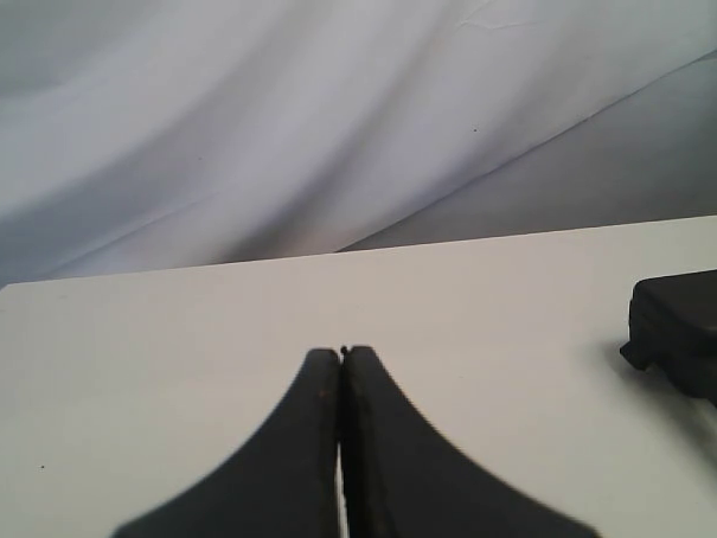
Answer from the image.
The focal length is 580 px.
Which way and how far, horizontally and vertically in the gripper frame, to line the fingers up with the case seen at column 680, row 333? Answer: Right 232 millimetres / down 116 millimetres
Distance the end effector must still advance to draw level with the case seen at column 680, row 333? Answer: Around 255 millimetres
